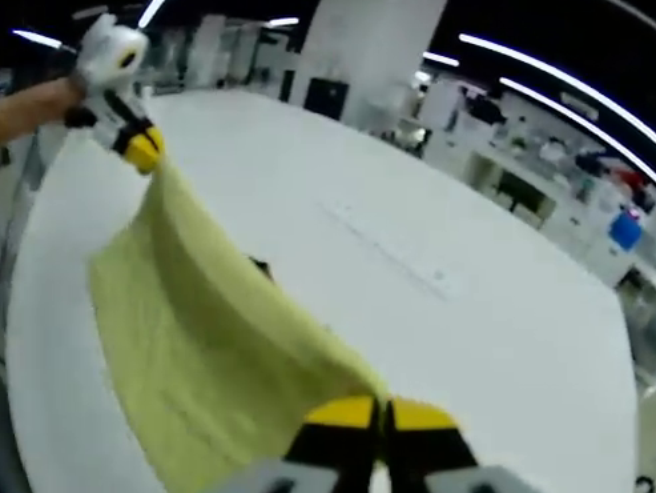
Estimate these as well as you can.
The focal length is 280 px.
> what depth is the surface at (204,400) at
No need to be exact.
171 mm.
> From this vantage point, how far off is the white pillar at (377,28)? No need to be exact.
2084 mm.
> In this image, is the yellow cloth at (205,335) over 80 mm away from the camera? Return a boolean.
True
> Is the surface at (407,81) further away from the camera than the surface at (350,384)? Return a boolean.
True
> whats closer to the camera the surface at (244,291) or the surface at (481,396)
The surface at (244,291).
> how far between the surface at (350,384) and the yellow cloth at (205,335)
No need to be exact.
122 mm.
